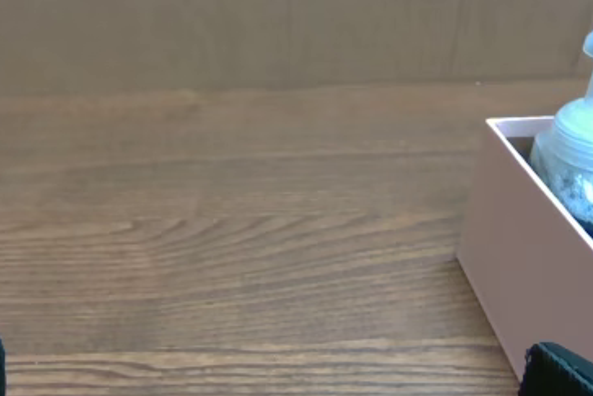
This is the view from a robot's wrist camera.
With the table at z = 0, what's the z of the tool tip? 16.0 cm
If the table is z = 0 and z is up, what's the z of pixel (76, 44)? 6.0 cm
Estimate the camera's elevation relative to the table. 23.9 cm
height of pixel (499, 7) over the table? 8.2 cm
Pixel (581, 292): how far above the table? 8.2 cm
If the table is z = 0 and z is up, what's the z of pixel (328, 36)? 5.8 cm
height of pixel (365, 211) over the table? 0.0 cm
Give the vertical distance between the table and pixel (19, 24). 8.4 cm
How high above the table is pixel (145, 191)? 0.0 cm
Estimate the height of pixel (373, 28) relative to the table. 6.5 cm
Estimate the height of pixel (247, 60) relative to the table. 3.3 cm
